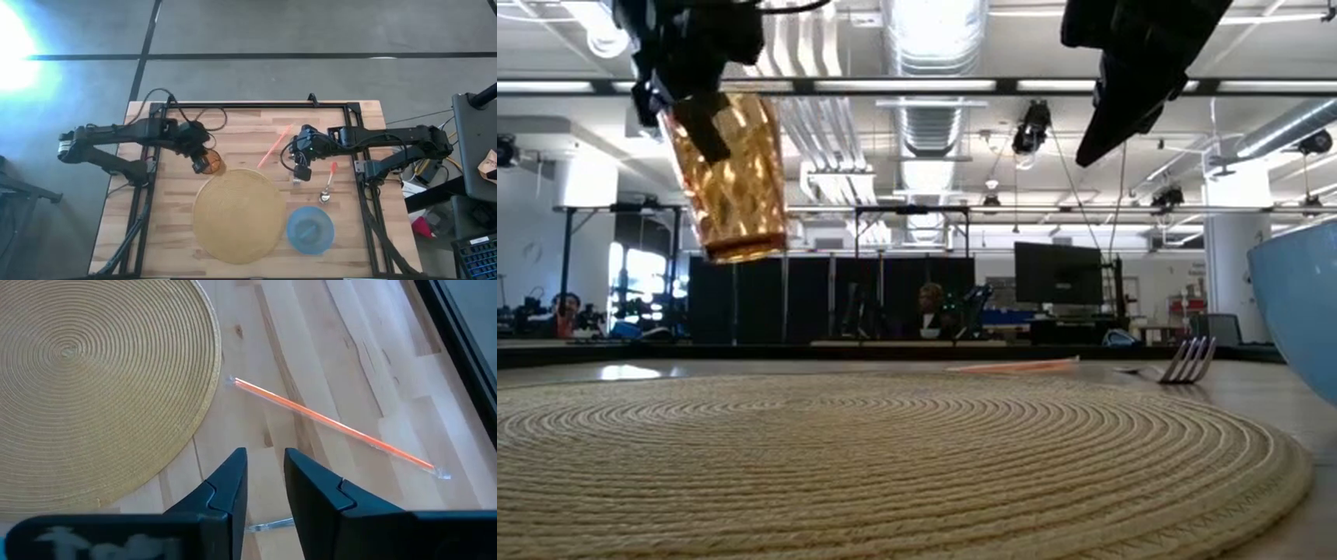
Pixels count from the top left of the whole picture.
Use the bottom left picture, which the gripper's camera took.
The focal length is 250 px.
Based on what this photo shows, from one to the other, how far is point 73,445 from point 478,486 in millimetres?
464

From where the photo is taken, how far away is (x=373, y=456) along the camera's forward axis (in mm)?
296

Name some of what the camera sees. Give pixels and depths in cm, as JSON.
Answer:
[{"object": "straw", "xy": [334, 423], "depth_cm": 30.1}]

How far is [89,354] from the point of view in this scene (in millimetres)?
298

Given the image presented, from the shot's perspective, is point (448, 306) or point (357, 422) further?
point (448, 306)

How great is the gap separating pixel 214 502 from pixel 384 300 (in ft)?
1.33

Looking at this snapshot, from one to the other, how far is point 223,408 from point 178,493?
0.344ft

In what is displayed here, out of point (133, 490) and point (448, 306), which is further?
point (448, 306)

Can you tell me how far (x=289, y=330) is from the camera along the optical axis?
0.33m

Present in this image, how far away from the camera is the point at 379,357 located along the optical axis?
332 mm

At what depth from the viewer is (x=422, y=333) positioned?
0.35m

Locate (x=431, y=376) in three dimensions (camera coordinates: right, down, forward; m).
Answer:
(0.244, -0.056, 0.331)

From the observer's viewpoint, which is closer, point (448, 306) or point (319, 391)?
point (319, 391)

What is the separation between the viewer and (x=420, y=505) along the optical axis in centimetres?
28.5

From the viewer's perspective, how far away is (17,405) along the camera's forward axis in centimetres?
27.7

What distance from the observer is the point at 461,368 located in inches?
13.09

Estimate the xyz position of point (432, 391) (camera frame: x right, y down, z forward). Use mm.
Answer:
(241, -35, 325)

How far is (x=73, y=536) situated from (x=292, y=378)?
297mm
